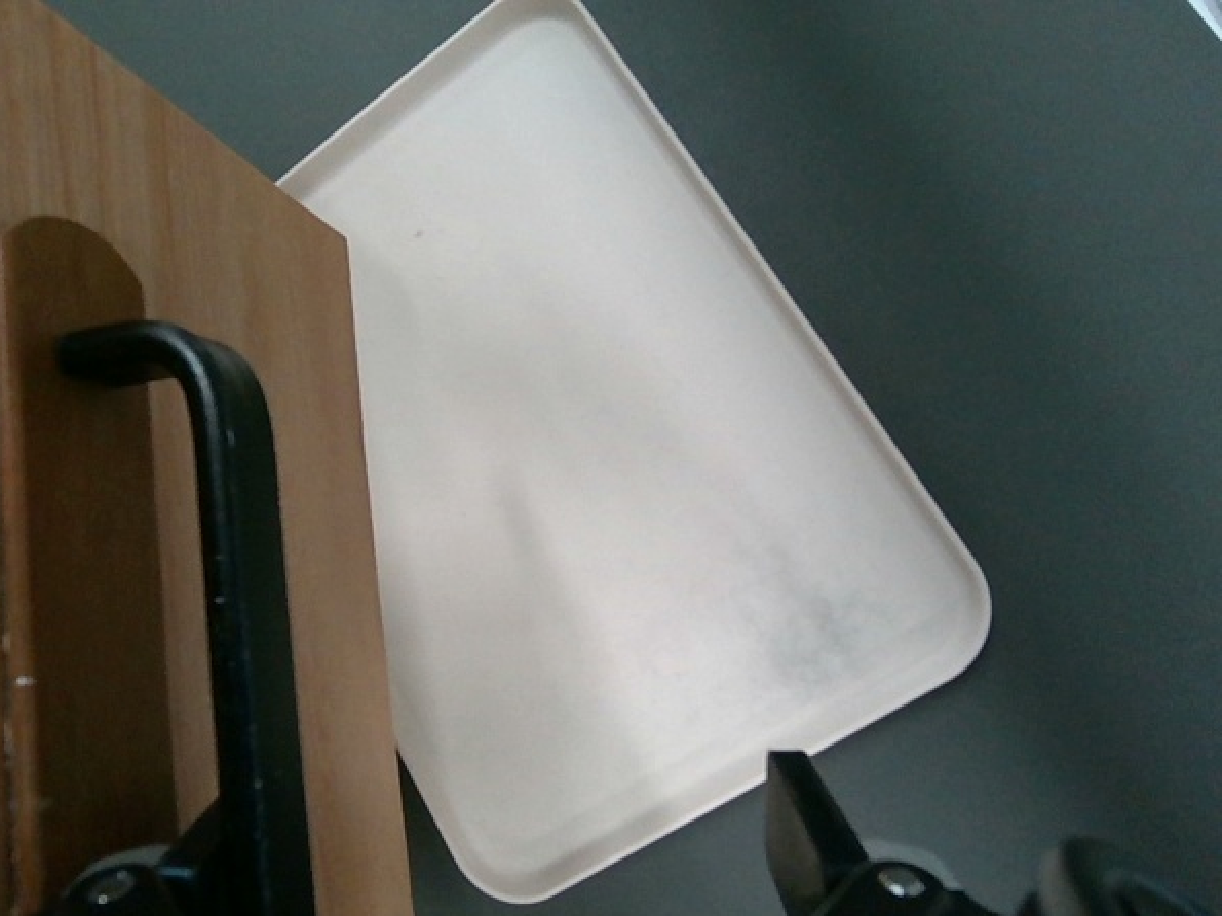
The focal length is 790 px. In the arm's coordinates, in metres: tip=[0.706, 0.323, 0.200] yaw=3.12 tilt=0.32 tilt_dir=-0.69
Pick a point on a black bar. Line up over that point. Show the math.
Black bar: pixel (247, 676)
Going straight down, the gripper lands at: (678, 639)
Error right in the image ~ -0.029 m
Error up in the image ~ 0.023 m, ignoring height (the point only appears below the landing spot because of the viewpoint)
Image right, in the arm's axes = (cos(yaw), sin(yaw)) = (cos(3.12), sin(3.12)) = (-1.000, 0.022)
Image up, in the arm's axes = (-sin(yaw), cos(yaw)) = (-0.022, -1.000)
Move = error right * image right + error up * image up = -0.029 * (-1.000, 0.022) + 0.023 * (-0.022, -1.000) = (0.028, -0.024) m
Goal = tip + move = (0.706, 0.323) + (0.028, -0.024) = (0.734, 0.299) m
Length of the move = sqrt(0.028**2 + (-0.024)**2) = 0.037 m
Lined up already (within 0.02 m)? 0.037 >= 0.02, so no
